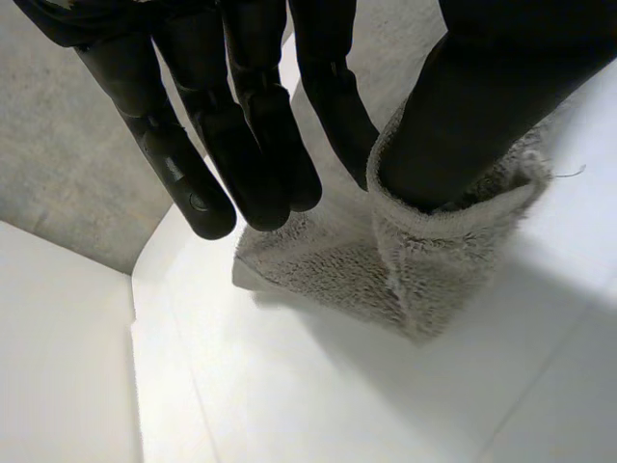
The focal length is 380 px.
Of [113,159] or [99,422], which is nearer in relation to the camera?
[99,422]

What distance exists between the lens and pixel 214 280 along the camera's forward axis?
355 millimetres

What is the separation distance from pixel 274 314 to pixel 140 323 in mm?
253

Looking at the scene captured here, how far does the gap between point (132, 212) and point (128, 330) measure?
20.1 cm

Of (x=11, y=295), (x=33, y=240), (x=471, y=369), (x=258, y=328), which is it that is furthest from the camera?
(x=33, y=240)

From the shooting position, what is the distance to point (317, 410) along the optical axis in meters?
0.192

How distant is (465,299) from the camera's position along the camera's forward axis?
0.162 meters

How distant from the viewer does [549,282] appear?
0.144 m

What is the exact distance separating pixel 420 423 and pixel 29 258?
49.2cm

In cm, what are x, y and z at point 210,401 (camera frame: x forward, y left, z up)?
(26.3, 6.9, -11.7)

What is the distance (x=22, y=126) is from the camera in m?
0.476

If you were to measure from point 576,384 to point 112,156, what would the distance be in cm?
57.1

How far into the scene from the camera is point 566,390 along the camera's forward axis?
124 millimetres

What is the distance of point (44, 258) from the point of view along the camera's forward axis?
476 millimetres

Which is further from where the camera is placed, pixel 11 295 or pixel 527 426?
pixel 11 295

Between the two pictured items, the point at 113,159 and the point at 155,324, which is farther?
the point at 113,159

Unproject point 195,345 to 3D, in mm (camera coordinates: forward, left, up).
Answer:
(318, 96, -94)

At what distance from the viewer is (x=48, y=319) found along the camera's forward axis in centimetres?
37.8

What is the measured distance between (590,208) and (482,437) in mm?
97

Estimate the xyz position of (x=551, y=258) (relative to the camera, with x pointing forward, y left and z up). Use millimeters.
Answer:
(147, -95, -10)

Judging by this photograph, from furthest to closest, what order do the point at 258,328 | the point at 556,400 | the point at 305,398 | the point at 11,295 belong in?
the point at 11,295 > the point at 258,328 > the point at 305,398 > the point at 556,400

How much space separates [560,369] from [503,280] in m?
0.040

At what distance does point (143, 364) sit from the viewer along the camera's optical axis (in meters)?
0.378
